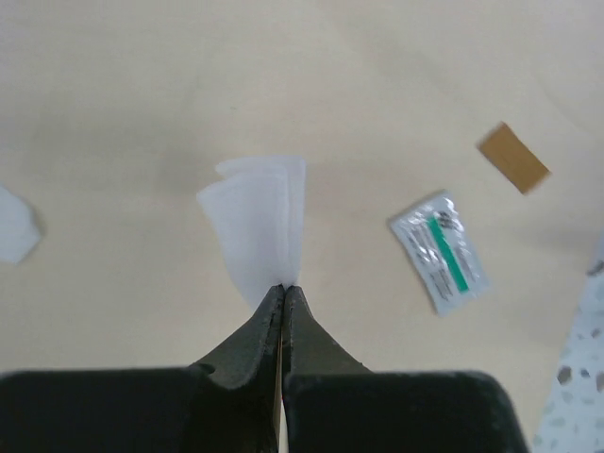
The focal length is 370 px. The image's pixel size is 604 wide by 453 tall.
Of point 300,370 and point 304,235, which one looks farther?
point 304,235

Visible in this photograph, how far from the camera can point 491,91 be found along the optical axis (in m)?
0.256

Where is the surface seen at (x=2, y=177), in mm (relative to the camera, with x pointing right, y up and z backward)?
(-198, 33, -235)

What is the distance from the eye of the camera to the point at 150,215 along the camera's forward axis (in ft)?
0.832

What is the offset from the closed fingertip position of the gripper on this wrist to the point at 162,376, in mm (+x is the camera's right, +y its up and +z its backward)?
(-5, 11, 115)

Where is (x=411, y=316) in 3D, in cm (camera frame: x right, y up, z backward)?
(8.4, -7.0, -29.7)

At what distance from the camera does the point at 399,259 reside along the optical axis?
0.926ft

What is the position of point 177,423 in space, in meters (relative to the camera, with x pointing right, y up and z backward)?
(-0.011, -0.016, -0.031)

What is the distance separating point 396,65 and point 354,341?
0.208 metres

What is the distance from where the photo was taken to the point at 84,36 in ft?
0.726

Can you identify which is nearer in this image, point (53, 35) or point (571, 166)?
point (53, 35)

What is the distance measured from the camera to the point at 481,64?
251 mm

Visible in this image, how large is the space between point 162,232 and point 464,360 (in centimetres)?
26.8

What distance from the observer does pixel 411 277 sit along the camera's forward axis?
0.943 ft

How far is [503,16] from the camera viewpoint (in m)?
0.244

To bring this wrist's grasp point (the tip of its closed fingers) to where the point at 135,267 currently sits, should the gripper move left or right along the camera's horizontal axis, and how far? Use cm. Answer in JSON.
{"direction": "left", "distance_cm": 11.5}

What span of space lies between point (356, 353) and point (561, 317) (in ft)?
0.598

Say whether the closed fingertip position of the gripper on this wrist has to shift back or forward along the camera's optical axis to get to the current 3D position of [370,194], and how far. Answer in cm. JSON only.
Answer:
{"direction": "forward", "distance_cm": 11.8}

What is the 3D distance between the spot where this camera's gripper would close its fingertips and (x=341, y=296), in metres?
0.144

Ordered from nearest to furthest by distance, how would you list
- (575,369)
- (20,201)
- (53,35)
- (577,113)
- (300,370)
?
(300,370) < (53,35) < (20,201) < (577,113) < (575,369)

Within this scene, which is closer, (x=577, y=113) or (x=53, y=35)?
(x=53, y=35)

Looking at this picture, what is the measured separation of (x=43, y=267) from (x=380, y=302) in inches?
9.70

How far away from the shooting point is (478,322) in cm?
30.6

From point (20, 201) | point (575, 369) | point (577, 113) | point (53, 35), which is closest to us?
point (53, 35)

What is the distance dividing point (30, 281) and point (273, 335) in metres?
0.247

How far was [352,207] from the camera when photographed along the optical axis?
0.268m

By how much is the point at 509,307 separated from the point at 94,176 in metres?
0.332
